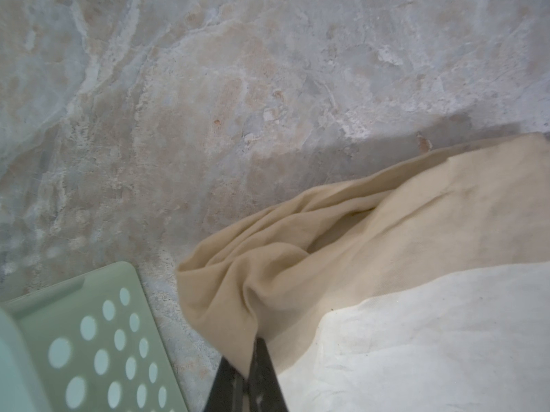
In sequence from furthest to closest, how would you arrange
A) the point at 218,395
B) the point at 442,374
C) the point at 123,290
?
1. the point at 442,374
2. the point at 123,290
3. the point at 218,395

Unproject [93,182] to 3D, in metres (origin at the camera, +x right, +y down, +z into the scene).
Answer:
(-0.110, -0.013, 0.129)

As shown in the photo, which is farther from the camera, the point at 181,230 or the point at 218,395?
the point at 181,230

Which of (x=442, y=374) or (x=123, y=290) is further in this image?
(x=442, y=374)

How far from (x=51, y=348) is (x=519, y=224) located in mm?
204

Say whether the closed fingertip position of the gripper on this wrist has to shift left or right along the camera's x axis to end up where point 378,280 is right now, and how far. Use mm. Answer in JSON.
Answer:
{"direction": "right", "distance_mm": 62}

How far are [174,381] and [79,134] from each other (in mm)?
154

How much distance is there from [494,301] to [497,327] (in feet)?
0.048

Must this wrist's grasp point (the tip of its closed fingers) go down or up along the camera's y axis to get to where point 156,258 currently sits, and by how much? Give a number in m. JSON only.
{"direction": "up", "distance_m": 0.022}

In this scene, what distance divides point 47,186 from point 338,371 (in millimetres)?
201

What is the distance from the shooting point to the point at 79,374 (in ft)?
0.254

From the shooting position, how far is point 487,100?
0.143 metres

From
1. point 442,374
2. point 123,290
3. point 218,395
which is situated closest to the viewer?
point 218,395

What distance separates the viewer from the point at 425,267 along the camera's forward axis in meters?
0.126

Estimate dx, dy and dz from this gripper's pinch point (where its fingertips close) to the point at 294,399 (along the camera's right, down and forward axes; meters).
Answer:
(0.021, 0.056, 0.043)

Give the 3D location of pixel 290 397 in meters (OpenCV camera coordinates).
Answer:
(0.009, 0.107, 0.137)

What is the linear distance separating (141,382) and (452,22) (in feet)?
0.797

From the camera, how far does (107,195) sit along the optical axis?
5.14 inches

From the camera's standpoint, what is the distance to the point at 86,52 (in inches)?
4.83

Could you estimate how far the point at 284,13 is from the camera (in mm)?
130

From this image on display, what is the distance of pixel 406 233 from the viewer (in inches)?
4.70

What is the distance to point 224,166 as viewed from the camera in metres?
0.135

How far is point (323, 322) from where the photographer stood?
129mm

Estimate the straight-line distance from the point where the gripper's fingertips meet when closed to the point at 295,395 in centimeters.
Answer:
7.1

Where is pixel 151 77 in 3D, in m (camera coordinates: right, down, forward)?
(-0.071, -0.069, 0.127)

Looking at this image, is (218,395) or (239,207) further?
(239,207)

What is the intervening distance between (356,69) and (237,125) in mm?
73
